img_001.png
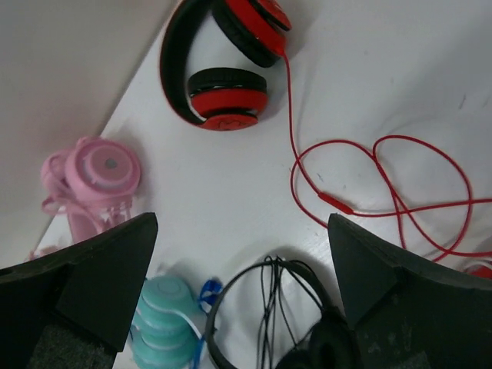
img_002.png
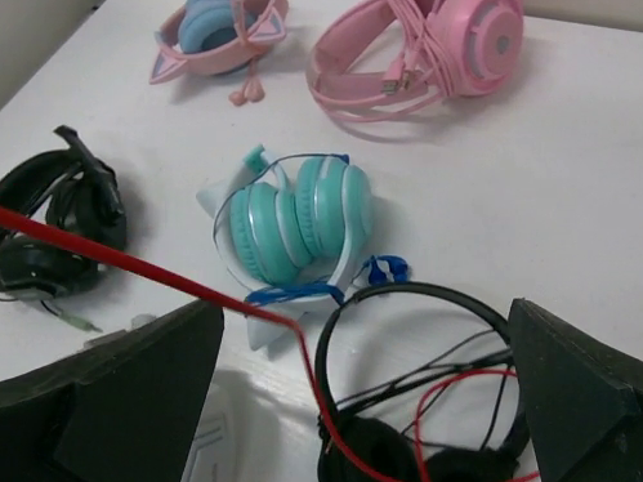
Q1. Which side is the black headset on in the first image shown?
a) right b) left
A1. a) right

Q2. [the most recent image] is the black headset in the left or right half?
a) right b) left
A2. b) left

